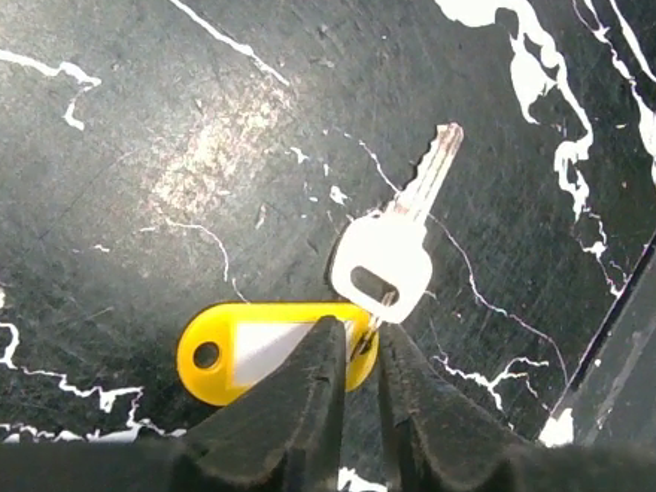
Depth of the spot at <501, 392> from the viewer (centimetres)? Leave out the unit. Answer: 18.4
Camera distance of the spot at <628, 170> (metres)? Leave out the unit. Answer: 0.204
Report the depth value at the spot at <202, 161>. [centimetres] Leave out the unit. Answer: 13.4
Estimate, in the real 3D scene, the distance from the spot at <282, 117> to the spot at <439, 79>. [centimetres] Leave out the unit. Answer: 4.5
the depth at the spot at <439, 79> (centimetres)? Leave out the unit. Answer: 16.2
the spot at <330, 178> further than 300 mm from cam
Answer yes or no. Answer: no
